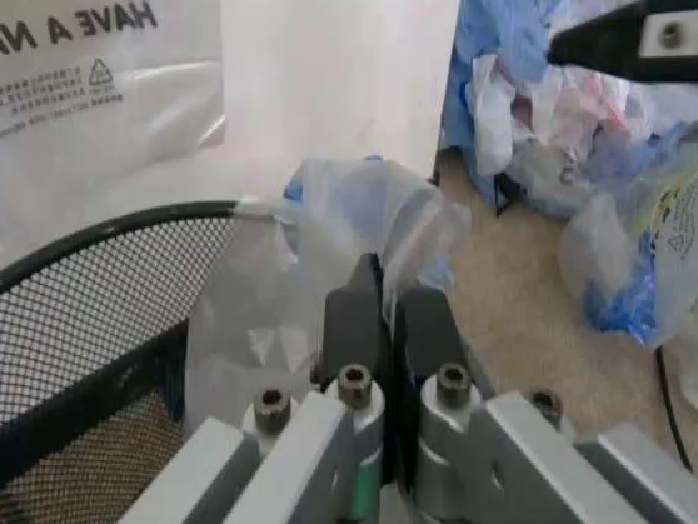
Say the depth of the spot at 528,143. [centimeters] Estimated at 72.4 cm.
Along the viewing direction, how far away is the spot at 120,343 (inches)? That's 16.7 in.
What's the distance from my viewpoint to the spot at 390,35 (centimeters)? I'd say 52.2 cm.
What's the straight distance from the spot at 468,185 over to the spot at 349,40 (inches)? Around 15.7 in, point to point.
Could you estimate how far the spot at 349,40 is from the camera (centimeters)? The depth is 48.2 cm.
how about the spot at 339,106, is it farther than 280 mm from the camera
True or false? True
